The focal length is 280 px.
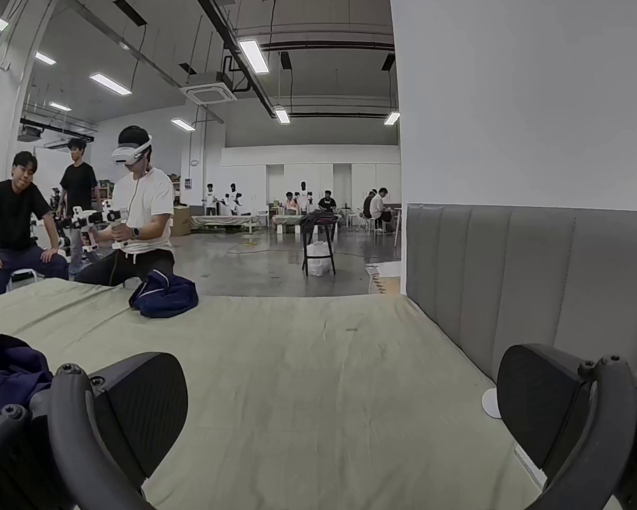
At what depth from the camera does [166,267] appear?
1385mm

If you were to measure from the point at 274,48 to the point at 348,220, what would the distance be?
4742 millimetres

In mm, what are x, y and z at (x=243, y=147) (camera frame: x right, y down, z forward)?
(-2217, -3045, 7388)

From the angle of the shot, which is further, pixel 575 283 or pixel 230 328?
pixel 230 328

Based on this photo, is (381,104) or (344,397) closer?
(344,397)

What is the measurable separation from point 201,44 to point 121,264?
269.53 inches

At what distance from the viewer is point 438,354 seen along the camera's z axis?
64.6cm

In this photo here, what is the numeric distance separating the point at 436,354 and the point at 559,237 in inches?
17.24

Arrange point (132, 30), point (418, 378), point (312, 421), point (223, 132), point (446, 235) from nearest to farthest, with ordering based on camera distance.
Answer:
point (312, 421) < point (418, 378) < point (446, 235) < point (132, 30) < point (223, 132)

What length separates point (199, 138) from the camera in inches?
292.32

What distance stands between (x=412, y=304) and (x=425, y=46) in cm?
112.3

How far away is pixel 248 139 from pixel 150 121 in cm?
369.0

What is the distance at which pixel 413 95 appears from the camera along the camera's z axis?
1162 mm

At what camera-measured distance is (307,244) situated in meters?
3.34

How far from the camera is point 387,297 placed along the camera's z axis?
3.631ft

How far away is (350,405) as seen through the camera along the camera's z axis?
498 mm

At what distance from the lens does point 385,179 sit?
745.9 cm

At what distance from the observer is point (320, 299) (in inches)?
44.19

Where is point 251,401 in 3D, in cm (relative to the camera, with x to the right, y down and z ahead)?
(-13.7, 29.9, 50.7)

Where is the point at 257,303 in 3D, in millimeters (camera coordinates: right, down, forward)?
(-242, 194, 1073)

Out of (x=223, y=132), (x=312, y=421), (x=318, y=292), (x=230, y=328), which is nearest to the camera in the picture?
(x=312, y=421)

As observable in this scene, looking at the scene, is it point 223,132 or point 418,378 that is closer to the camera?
point 418,378

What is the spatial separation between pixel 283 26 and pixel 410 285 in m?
6.44
